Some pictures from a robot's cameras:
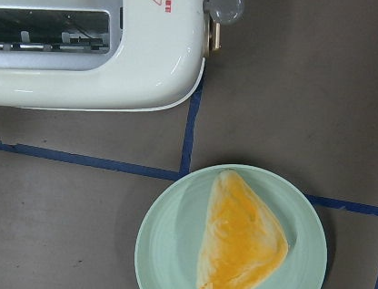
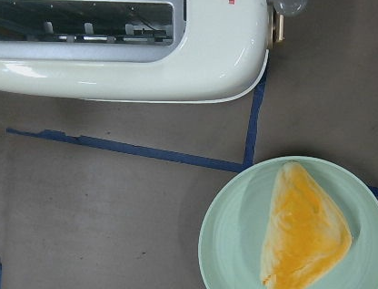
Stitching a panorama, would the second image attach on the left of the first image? yes
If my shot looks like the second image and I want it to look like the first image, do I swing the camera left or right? right
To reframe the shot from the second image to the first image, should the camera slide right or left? right
